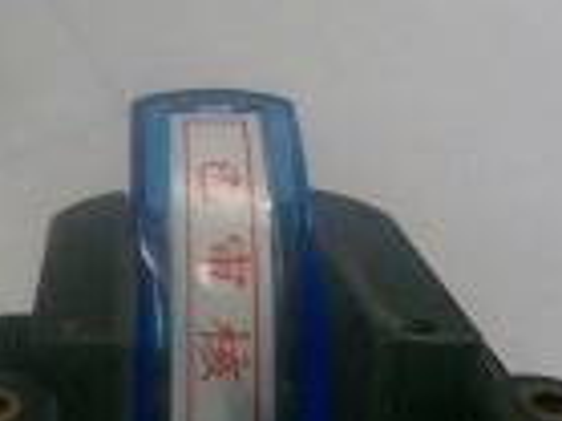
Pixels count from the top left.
The depth at the blue stamp at (x=220, y=342) is 9.2 centimeters.
The depth at the spot at pixel (x=462, y=14) is 39.3 centimeters.
The depth at the spot at pixel (x=58, y=342) is 7.4 centimeters.
The depth at the spot at pixel (x=95, y=18) is 37.3 centimeters.
The depth at the spot at pixel (x=414, y=346) is 7.7 centimeters.
The depth at the spot at pixel (x=103, y=14) is 37.5 centimeters.
The depth at the spot at pixel (x=341, y=176) is 32.4 centimeters.
